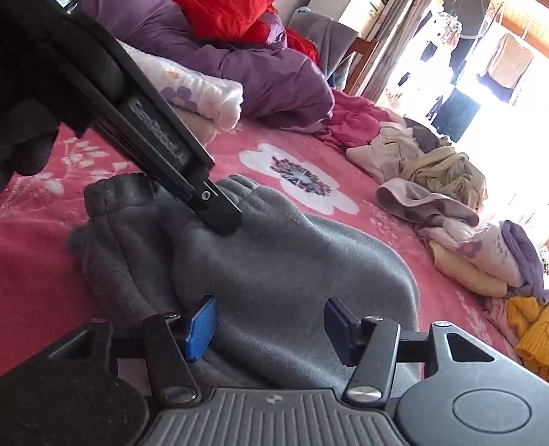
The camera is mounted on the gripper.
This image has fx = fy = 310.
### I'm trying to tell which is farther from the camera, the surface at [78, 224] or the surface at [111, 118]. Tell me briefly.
Looks like the surface at [78, 224].

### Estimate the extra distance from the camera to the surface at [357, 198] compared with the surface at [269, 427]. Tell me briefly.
by 59.7 centimetres

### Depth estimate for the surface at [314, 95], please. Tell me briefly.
64.5 centimetres from the camera.

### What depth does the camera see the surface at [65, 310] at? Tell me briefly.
It's about 16.2 centimetres away.

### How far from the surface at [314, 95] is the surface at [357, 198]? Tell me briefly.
Just about 24.2 centimetres.

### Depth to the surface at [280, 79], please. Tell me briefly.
Somewhere near 63.2 centimetres.

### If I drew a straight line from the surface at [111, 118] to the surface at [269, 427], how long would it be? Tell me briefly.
About 12.6 centimetres.

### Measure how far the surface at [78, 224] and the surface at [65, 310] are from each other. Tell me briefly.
Just about 8.5 centimetres.

